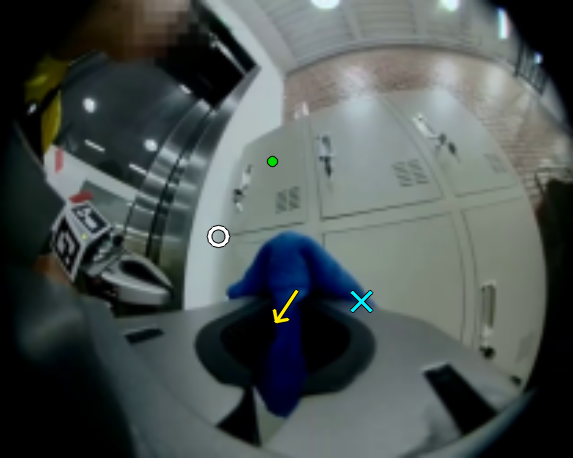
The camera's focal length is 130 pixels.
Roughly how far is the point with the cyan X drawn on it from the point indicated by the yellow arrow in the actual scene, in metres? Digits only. 0.064
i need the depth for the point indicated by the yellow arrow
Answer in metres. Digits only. 0.088
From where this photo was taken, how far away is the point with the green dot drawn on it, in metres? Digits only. 0.423
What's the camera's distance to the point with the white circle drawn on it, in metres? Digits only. 0.439
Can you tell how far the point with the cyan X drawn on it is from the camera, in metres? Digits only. 0.083
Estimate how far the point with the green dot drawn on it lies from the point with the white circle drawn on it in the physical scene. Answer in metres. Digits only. 0.315
